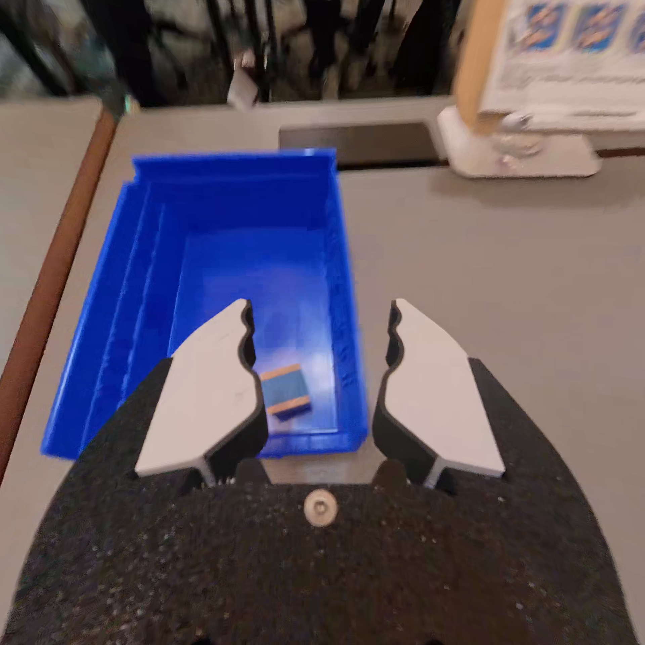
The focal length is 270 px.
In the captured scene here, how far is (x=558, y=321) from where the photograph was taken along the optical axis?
0.321 meters

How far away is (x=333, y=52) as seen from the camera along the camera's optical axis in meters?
1.597

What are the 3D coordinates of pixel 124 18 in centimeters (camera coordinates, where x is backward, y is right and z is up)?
(-44.1, -32.2, 49.5)

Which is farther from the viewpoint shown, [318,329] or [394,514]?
[318,329]

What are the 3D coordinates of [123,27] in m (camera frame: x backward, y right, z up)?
(-0.444, -0.326, 0.485)

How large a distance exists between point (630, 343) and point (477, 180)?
0.285 m

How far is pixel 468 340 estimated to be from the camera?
12.28 inches

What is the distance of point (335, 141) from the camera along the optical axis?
0.445 m

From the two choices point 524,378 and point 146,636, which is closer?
point 146,636

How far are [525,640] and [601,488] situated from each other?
34.2 centimetres

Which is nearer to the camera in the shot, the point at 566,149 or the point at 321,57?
the point at 566,149

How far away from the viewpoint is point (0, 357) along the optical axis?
28.0 centimetres

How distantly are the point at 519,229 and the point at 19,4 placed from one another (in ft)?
8.780

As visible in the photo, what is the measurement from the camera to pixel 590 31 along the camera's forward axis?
0.267 metres

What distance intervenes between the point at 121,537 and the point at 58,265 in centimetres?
43.0

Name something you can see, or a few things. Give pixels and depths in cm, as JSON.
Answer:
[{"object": "blue bin", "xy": [153, 314], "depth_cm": 28.3}]

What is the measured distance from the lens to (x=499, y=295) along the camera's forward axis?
0.335m

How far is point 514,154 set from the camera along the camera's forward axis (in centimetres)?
42.2
